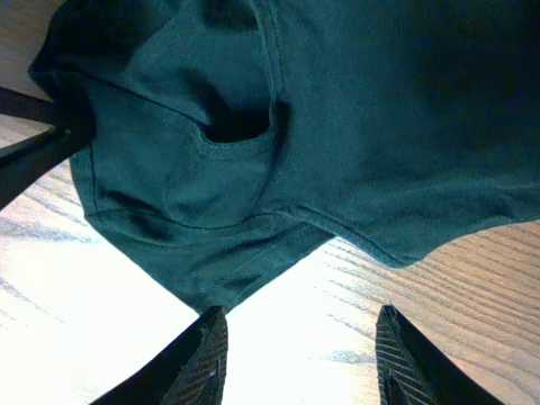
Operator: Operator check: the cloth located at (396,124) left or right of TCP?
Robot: right
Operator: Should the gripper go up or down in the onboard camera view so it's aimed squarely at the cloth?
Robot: up
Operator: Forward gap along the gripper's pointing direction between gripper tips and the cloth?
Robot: 10.3 cm
